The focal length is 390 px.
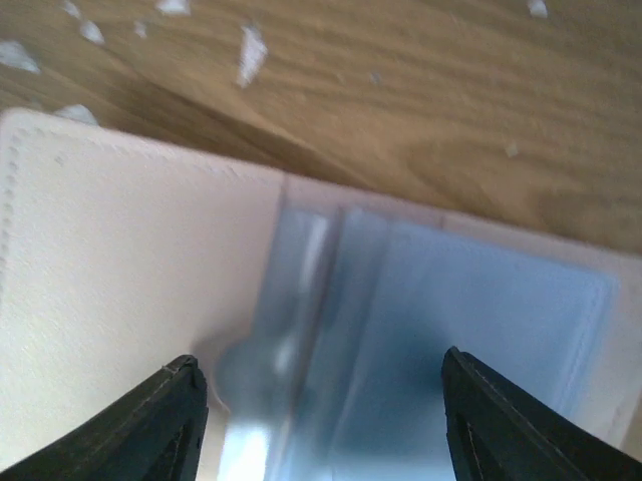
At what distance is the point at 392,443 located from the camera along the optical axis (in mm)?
103

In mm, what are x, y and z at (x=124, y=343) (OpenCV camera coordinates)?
(-53, 27, 104)

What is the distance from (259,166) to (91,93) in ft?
0.17

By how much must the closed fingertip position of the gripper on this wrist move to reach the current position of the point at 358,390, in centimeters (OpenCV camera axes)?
(0.9, 0.6, 0.6)

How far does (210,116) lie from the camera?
0.10 m

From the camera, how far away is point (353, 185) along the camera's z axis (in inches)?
4.08

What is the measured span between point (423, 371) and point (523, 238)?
0.140 ft

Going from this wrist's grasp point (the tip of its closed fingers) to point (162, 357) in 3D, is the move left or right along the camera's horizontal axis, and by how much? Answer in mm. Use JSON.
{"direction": "left", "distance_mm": 44}

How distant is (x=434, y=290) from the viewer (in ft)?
0.32

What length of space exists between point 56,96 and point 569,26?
13.5 cm

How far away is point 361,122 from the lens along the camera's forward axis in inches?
4.00

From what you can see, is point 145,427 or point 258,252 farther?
point 258,252

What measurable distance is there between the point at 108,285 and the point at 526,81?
0.389 ft

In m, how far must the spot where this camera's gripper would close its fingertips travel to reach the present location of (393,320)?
0.02

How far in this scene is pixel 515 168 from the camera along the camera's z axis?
0.10 meters

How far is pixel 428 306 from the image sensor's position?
0.319ft

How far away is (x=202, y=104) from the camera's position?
0.10m

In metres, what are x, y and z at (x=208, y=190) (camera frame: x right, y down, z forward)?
(-0.029, -0.013, 0.099)

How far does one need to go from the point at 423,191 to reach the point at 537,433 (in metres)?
0.06

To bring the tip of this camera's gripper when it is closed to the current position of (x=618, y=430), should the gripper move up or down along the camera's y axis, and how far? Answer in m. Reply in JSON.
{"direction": "down", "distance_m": 0.018}

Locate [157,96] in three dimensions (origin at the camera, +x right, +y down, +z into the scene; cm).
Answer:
(-4.5, -3.9, 10.6)

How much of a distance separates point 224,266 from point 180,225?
1.5 cm

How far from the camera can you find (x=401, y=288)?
97 millimetres

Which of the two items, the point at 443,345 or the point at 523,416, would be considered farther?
the point at 443,345

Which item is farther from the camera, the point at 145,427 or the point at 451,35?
the point at 451,35
